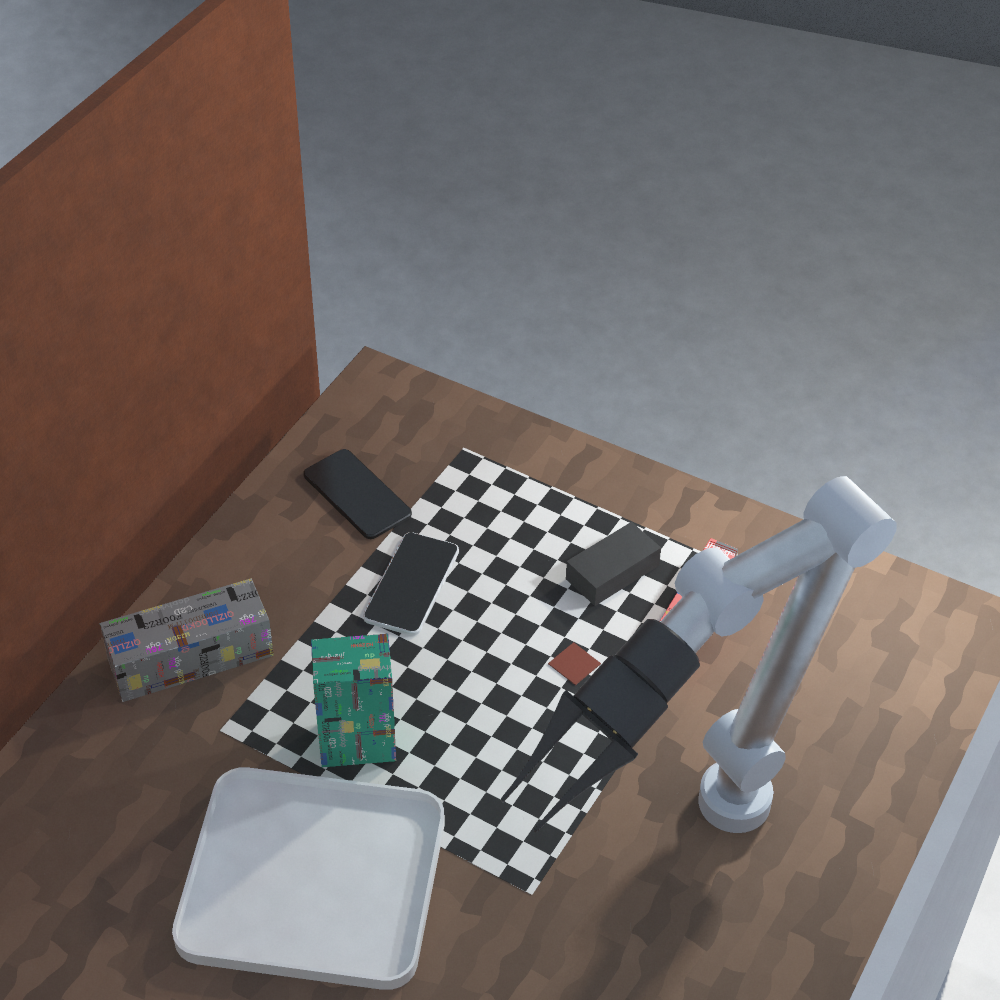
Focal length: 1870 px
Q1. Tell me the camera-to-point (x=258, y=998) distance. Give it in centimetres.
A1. 198 cm

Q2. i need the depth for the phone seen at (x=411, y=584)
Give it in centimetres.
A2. 236 cm

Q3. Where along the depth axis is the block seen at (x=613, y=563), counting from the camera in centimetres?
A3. 236 cm

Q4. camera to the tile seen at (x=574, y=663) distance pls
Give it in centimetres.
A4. 229 cm

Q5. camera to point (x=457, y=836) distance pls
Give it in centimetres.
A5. 212 cm

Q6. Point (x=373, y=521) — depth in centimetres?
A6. 244 cm

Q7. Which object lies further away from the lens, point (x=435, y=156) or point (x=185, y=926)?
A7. point (x=435, y=156)

